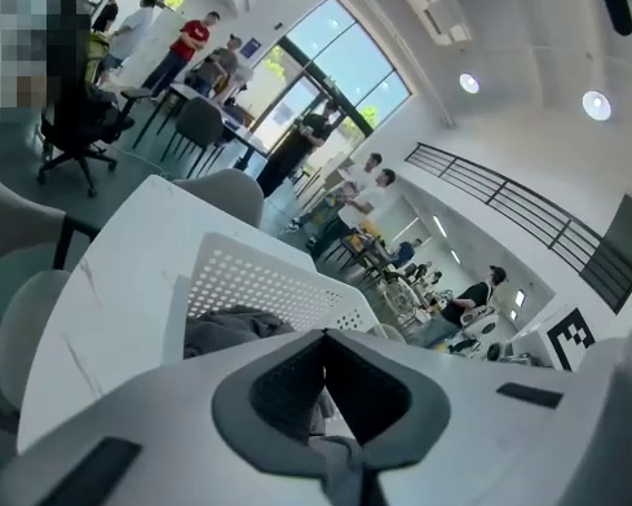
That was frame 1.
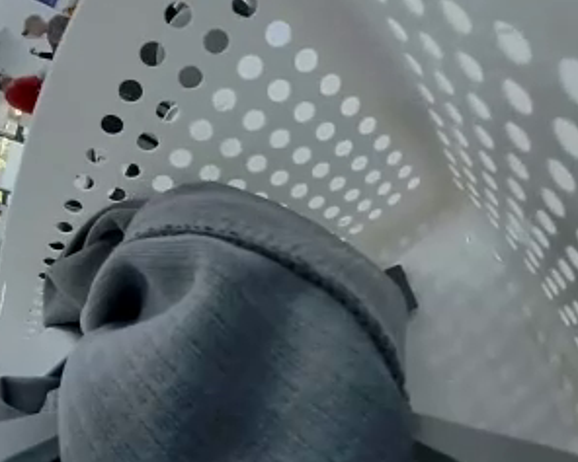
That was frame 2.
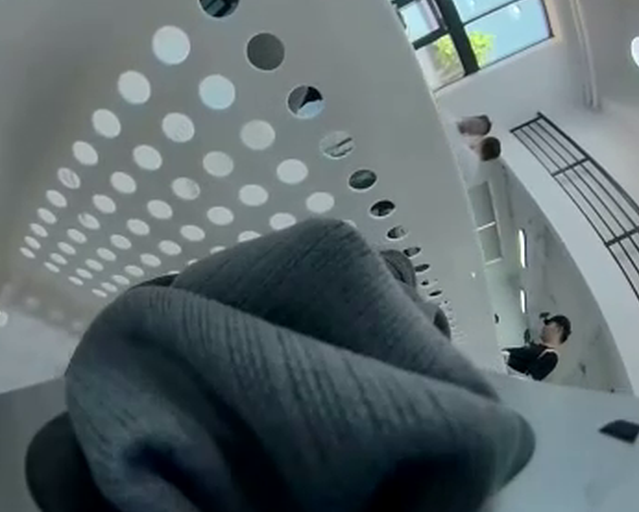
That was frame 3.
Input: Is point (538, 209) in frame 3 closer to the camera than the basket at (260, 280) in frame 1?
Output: No.
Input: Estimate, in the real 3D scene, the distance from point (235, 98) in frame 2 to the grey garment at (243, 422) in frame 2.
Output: 0.4 feet.
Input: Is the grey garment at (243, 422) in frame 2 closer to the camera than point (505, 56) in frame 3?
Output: Yes.
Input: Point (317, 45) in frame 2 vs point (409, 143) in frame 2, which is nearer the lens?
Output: Point (317, 45) in frame 2.
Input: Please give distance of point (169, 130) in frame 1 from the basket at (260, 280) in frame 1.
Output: 10.7 feet.
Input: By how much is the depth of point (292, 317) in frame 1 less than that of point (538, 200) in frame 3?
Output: 10.8 feet.
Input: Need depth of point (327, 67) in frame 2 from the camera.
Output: 0.4 feet.
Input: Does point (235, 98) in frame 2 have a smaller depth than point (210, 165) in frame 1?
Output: Yes.
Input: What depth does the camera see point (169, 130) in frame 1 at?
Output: 7.0 feet.
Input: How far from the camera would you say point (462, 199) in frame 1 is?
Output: 11.8 feet.
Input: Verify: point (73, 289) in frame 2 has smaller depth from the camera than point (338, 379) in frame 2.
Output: No.
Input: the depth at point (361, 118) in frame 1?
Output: 14.7 feet.
